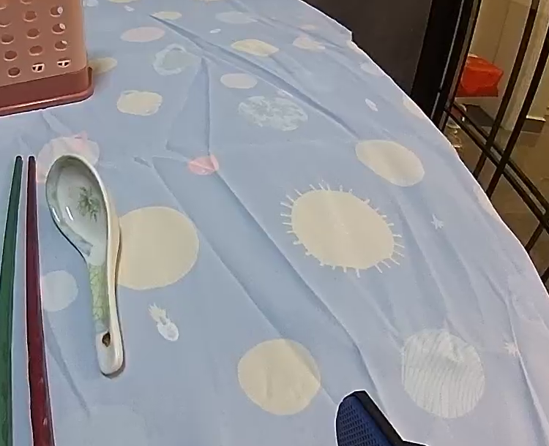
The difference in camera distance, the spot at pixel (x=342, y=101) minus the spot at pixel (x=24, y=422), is 0.226m.
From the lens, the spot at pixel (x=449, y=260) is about 0.250m away.
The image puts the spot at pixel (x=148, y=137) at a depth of 0.285m.
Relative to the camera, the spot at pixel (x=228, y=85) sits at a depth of 0.355m.
